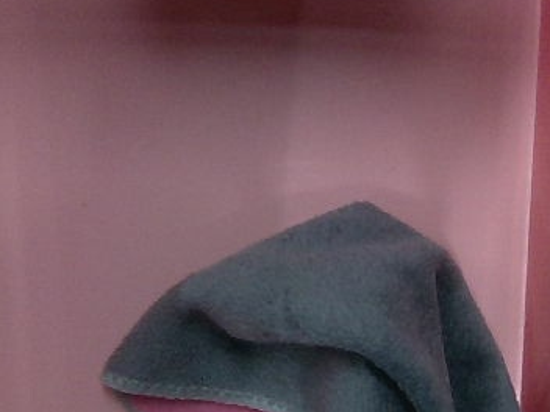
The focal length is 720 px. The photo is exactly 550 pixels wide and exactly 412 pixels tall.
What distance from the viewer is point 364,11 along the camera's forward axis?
0.904ft

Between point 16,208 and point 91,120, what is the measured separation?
43 mm

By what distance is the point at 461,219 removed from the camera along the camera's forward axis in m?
0.281

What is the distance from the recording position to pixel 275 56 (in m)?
0.278

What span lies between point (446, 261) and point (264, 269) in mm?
69

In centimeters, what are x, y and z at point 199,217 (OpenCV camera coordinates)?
(-2.9, 0.5, 28.4)

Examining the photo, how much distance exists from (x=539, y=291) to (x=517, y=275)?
0.046 feet

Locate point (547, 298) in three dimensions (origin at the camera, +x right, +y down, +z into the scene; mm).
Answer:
(103, 35, 263)

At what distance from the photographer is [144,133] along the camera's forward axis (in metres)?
0.281

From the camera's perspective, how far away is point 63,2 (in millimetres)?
278

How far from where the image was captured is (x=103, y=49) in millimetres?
279

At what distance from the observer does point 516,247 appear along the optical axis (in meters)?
0.281

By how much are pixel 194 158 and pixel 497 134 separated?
0.118 m

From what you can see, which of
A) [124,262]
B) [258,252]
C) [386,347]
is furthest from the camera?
[124,262]

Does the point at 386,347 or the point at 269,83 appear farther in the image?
the point at 269,83

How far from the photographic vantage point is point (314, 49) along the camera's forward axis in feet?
0.910

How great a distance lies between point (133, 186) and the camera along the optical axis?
0.283m

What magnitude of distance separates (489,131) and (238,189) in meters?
0.101

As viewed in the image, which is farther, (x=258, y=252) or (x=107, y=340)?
(x=107, y=340)

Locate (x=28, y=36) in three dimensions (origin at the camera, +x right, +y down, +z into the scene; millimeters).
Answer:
(-89, -62, 279)

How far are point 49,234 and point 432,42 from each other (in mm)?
163

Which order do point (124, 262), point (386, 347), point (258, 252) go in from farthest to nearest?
point (124, 262)
point (258, 252)
point (386, 347)
